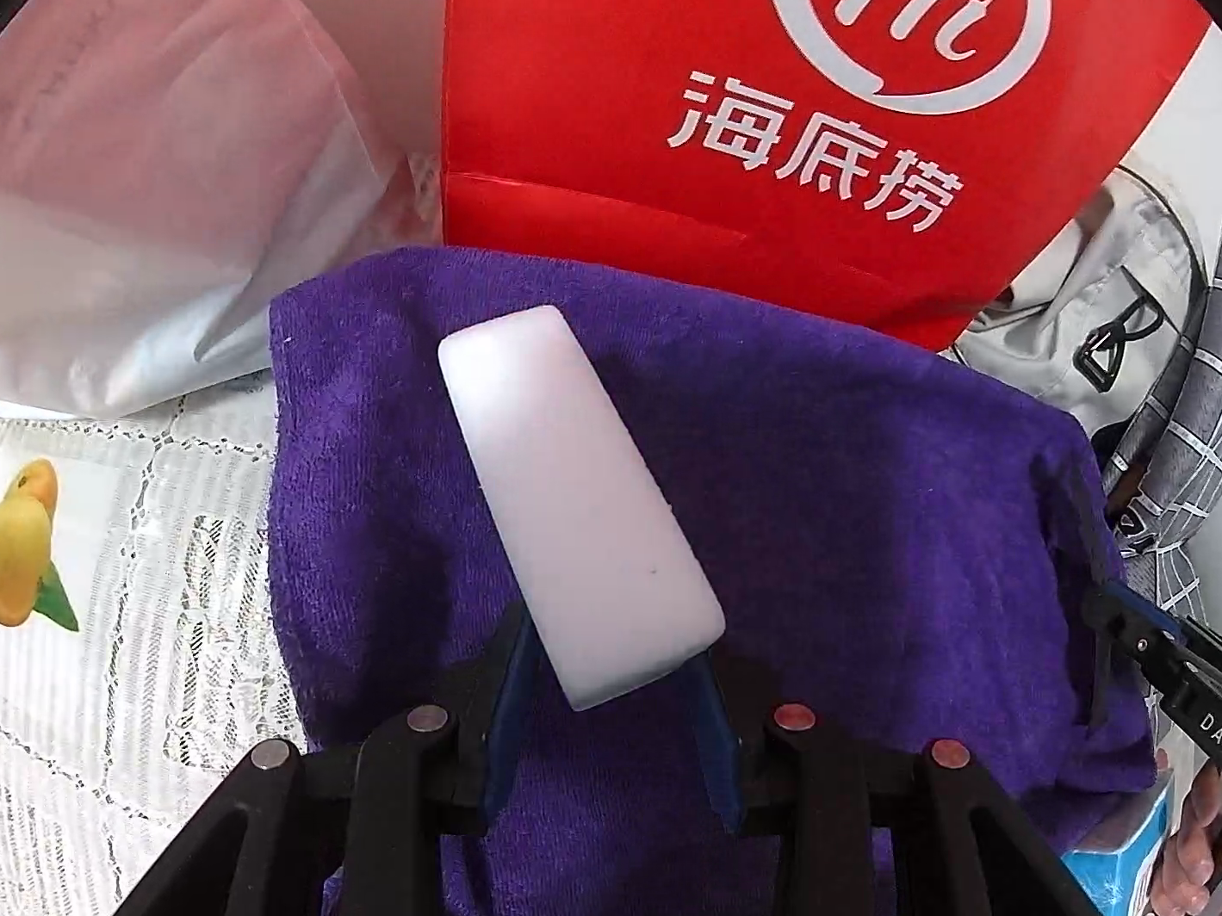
Query: What's the z-distance of the white block at pixel (573, 506) from the camera?
A: 15.2 centimetres
B: 6.4 centimetres
C: 23.4 centimetres
D: 9.9 centimetres
Result: D
Query: What's the camera's distance to the purple towel at pixel (832, 506)?
A: 32.2 centimetres
B: 17.8 centimetres
C: 9.8 centimetres
Result: B
Query: Would the white block at pixel (573, 506) make it through a 7 centimetres-wide passage?
A: No
B: Yes
Result: B
